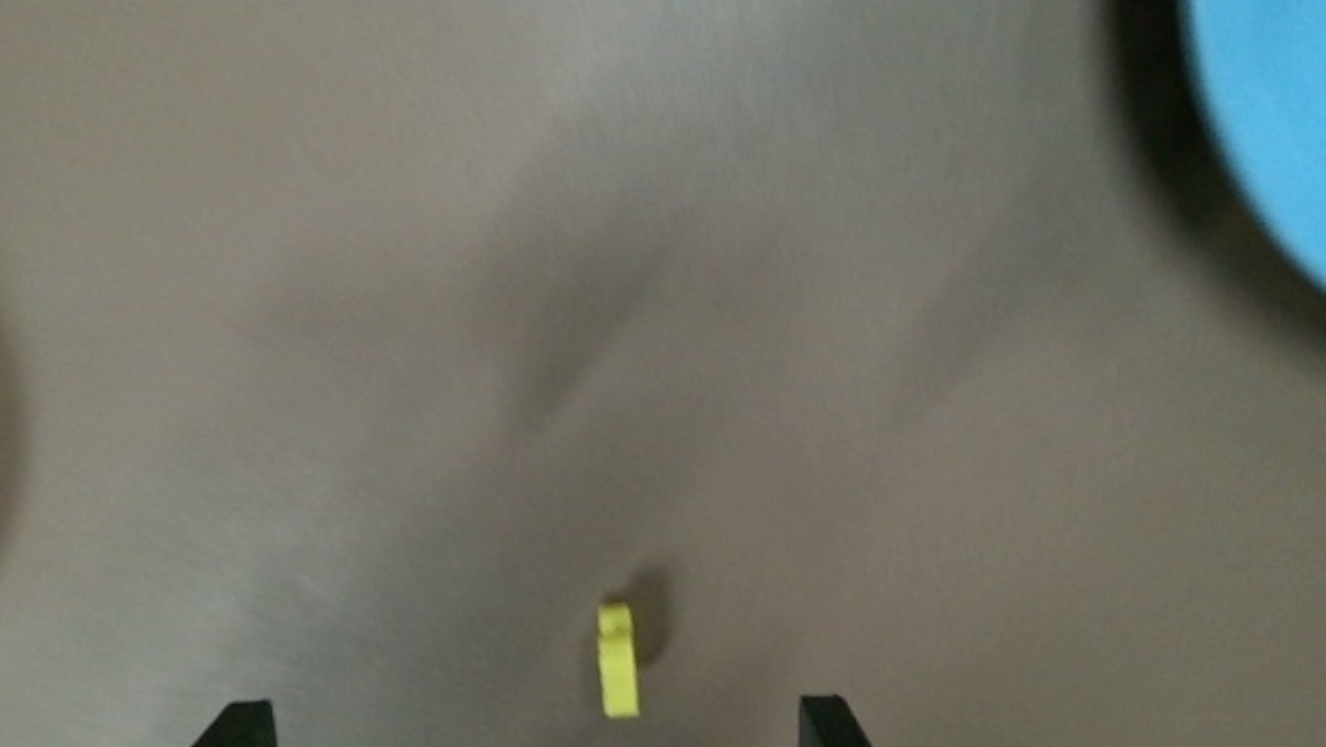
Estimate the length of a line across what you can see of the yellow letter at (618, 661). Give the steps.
Physical size ≈ 3.0 cm
Edges: (614, 599), (622, 718)
Size in the image = sqrt((622 - 614)^2 + (718 - 599)^2) = 119 px
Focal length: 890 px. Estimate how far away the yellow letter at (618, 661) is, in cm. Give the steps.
Distance = focal length * physical size / size in the image = 890 * 3.0 / 119 = 22.4 cm
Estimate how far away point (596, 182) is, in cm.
21.4
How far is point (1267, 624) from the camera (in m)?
0.236
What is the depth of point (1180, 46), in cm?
20.5
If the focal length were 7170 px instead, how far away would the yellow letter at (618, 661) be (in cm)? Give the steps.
Distance = focal length * physical size / size in the image = 7170 * 3.0 / 119 = 180.8 cm
